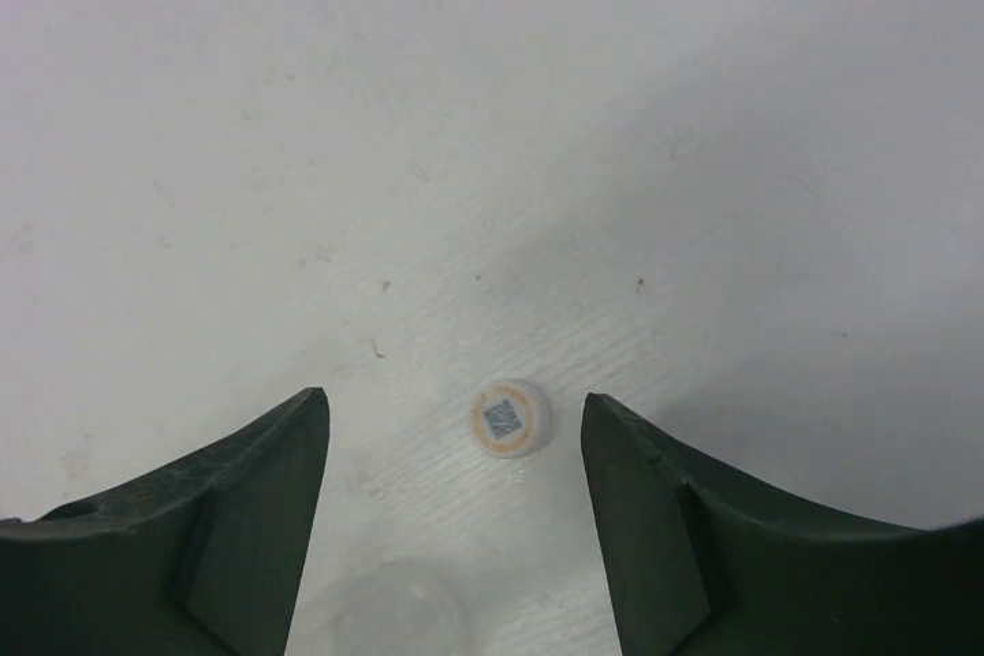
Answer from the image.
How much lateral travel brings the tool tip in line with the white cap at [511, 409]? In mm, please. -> right 21 mm
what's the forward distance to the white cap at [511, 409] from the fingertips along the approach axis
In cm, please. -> about 4.1 cm
